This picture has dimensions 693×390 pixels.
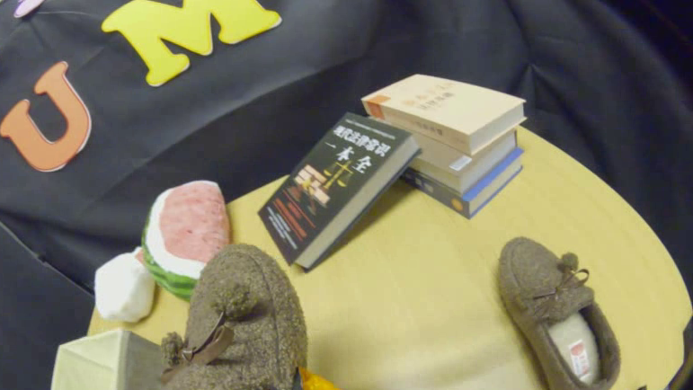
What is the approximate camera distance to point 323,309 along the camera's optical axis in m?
0.360

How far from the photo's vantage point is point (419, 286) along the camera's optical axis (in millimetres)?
348

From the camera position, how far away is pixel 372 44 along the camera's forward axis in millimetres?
637

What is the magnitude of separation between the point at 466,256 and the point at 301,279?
9.69 inches

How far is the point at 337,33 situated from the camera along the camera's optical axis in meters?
0.599

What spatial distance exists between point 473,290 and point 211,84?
27.06 inches

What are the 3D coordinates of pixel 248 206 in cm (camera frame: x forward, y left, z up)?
(61.2, 21.4, -2.5)

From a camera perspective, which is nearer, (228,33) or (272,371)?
(272,371)

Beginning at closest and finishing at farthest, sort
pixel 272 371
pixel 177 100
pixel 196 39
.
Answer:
pixel 272 371
pixel 196 39
pixel 177 100

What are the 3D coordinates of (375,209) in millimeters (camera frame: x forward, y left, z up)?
(497, -50, -28)

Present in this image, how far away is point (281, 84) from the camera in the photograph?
0.635m

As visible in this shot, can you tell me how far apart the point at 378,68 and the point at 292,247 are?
1.839 ft

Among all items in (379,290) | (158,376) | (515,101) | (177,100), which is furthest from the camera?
(177,100)

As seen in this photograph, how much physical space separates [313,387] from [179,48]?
2.436 ft

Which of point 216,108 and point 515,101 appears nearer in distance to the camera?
point 515,101

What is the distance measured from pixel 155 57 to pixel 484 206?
76.5 cm

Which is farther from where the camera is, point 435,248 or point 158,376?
point 435,248

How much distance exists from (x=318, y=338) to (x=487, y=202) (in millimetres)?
345

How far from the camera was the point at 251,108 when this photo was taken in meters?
0.642

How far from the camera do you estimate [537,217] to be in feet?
1.223

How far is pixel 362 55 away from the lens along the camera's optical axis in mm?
648

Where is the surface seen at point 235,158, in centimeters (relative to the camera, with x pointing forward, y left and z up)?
(69.4, 27.4, 11.3)

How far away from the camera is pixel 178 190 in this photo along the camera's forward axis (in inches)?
19.58
